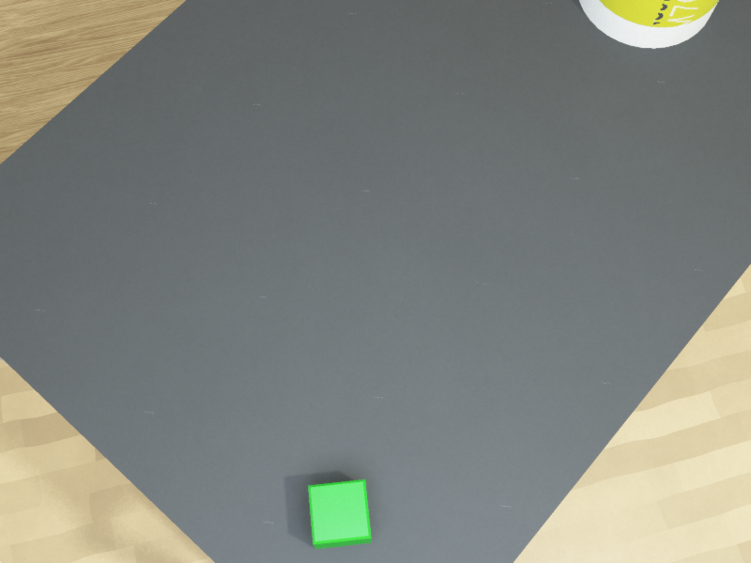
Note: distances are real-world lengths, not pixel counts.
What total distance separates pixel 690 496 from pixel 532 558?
0.152 m

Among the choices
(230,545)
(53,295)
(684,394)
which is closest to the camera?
(230,545)

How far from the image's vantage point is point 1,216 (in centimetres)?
38.8

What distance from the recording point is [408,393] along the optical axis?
36.3 cm

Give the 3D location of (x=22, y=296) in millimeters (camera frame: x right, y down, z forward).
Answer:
(-138, 6, 376)

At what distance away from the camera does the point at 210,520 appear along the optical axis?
347 mm

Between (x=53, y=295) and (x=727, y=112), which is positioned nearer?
(x=53, y=295)

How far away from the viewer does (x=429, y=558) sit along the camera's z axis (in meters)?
0.342

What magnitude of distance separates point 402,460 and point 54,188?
0.179 m

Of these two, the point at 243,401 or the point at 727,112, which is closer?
the point at 243,401

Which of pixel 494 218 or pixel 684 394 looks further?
pixel 684 394

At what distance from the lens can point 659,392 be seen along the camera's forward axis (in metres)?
0.885

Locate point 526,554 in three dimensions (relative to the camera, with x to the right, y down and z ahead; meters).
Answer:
(0.131, 0.237, 0.835)

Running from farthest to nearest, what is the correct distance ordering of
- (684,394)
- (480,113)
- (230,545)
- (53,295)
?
(684,394) → (480,113) → (53,295) → (230,545)

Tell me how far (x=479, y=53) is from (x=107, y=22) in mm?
1649

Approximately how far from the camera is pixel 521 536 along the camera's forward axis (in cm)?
34.5

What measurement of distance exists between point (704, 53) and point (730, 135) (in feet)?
0.132

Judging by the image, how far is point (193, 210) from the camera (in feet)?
1.277

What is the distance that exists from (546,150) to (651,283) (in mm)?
70

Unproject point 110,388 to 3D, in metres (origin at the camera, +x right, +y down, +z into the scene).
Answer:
(-0.100, 0.041, 0.364)

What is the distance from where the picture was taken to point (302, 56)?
1.360 ft

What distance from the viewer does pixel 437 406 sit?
1.186 ft
